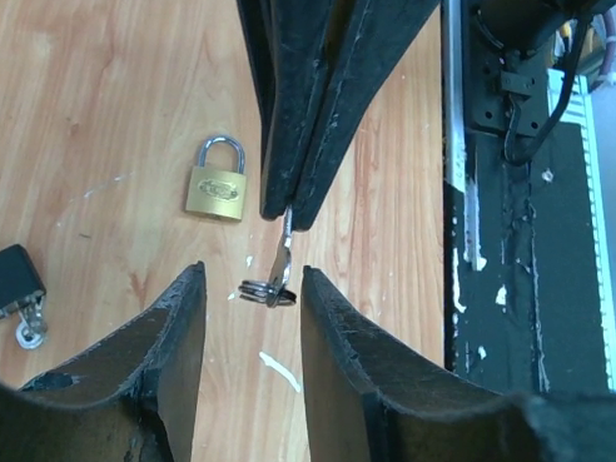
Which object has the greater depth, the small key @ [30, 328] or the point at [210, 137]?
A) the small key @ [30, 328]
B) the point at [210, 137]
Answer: B
